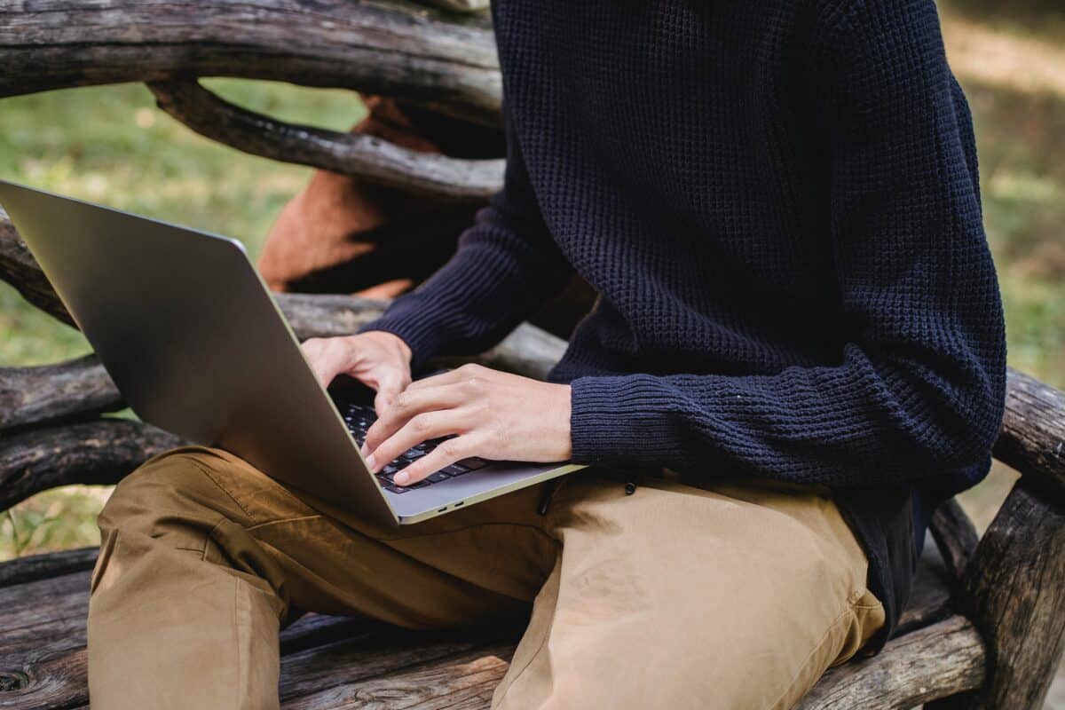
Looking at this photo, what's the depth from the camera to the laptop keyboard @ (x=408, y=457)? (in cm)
155.6 cm.
